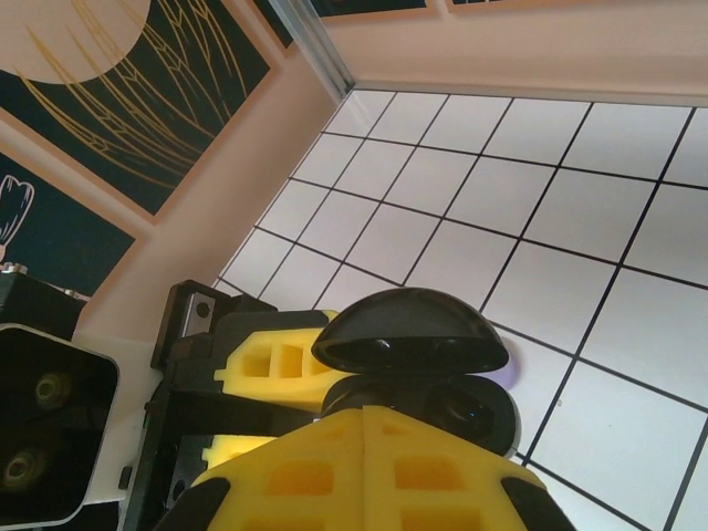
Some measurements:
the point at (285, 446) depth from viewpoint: 0.073 m
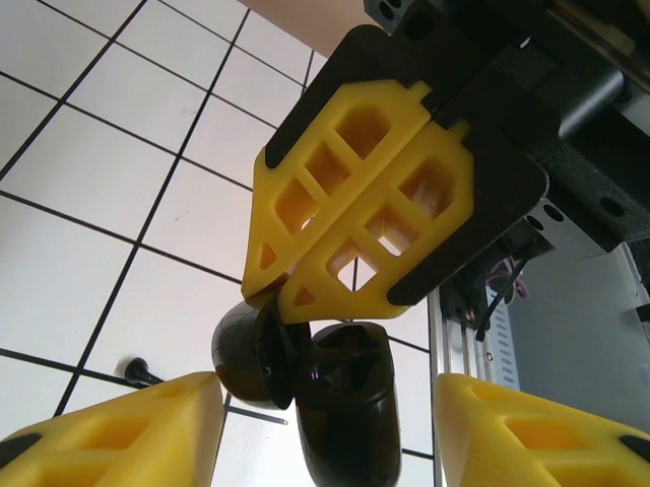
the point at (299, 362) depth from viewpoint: 0.094 m
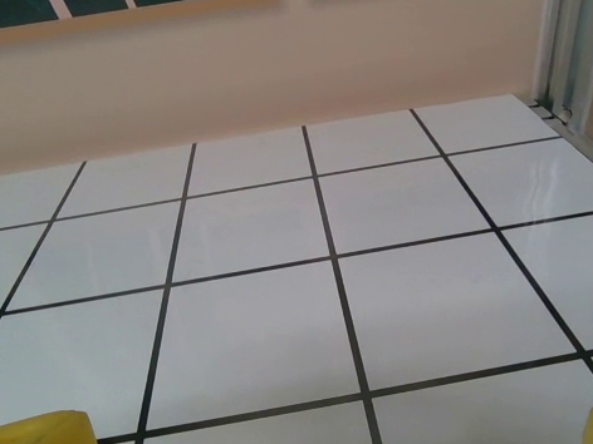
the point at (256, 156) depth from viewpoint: 0.423 m
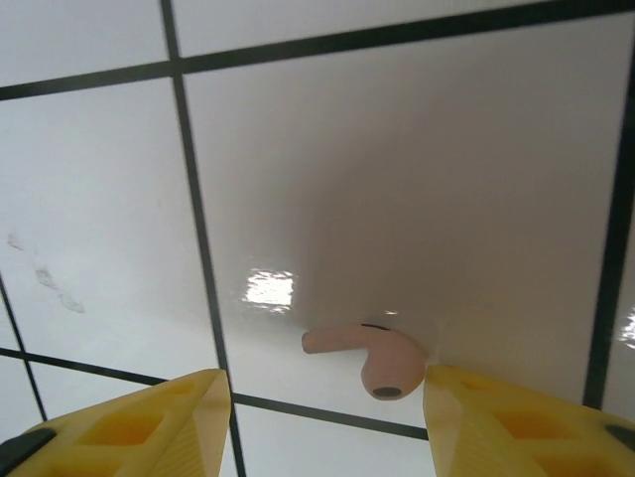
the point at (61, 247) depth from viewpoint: 0.135 m
